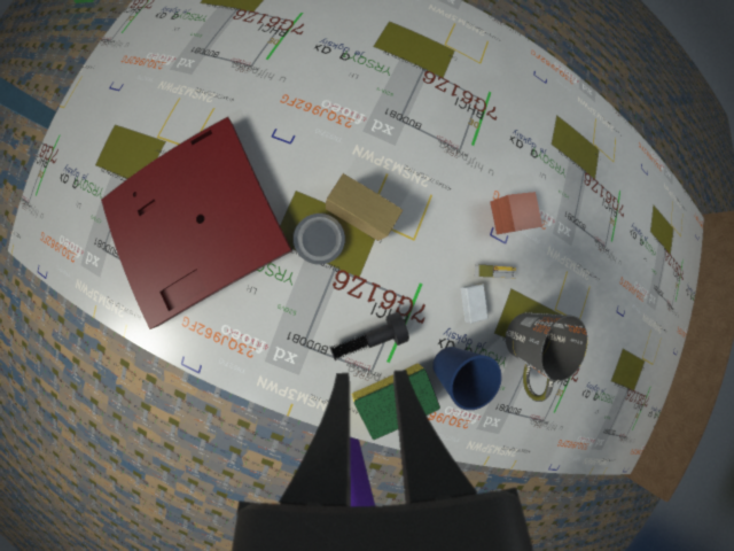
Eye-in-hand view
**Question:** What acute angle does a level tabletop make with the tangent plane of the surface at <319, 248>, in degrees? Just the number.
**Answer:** 0

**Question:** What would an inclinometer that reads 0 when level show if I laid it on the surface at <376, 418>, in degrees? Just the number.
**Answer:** 0

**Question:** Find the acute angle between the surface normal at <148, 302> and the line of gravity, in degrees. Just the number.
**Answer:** 0

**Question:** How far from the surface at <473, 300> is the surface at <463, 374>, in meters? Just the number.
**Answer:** 0.10

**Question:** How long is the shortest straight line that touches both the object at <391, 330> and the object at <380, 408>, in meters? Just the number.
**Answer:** 0.04

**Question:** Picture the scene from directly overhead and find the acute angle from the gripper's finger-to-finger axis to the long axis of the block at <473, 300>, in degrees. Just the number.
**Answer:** 82

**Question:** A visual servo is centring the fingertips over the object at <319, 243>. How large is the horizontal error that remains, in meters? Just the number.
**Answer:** 0.09

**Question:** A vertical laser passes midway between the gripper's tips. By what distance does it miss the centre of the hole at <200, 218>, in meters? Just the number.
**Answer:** 0.20

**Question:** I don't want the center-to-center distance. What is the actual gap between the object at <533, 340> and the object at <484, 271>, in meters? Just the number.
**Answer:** 0.05

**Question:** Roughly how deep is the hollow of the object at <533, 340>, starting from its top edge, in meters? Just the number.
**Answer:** 0.09

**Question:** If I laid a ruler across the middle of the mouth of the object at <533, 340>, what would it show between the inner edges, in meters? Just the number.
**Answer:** 0.08

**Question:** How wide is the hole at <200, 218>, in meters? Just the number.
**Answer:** 0.01

